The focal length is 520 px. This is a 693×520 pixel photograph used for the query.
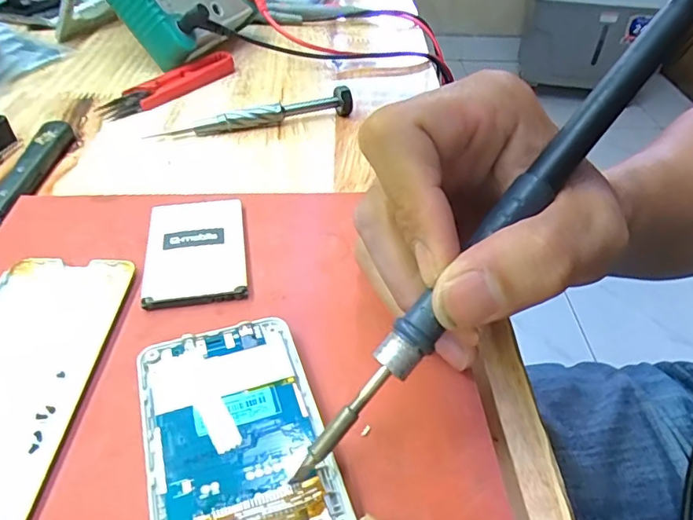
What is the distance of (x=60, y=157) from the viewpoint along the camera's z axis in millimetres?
285

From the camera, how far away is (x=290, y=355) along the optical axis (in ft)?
0.583

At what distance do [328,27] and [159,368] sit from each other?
1.233 feet

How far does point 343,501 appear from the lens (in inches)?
5.63

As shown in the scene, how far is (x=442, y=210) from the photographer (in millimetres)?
142

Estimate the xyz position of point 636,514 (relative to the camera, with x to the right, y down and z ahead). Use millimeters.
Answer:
(160, 141, 288)

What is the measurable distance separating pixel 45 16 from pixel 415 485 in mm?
471

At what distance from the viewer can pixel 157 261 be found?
213mm

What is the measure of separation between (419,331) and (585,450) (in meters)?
0.209

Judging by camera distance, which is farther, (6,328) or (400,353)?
(6,328)

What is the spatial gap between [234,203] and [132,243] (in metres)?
0.048

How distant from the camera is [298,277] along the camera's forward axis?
215mm

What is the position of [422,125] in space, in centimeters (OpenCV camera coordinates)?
(2.1, -3.7, 14.2)

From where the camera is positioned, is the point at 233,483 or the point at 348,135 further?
the point at 348,135

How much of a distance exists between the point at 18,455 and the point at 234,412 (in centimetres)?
6.4

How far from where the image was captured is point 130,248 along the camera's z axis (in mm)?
227

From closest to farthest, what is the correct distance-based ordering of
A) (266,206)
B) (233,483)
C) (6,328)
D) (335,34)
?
1. (233,483)
2. (6,328)
3. (266,206)
4. (335,34)

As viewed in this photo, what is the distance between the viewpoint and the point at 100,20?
1.362 feet

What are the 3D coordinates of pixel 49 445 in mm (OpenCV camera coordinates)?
(-89, 56, 156)

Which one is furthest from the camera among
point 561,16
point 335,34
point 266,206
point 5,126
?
point 561,16

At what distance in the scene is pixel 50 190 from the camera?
26.9 cm

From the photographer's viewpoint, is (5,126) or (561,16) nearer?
(5,126)

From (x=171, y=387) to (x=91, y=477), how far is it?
0.107 feet
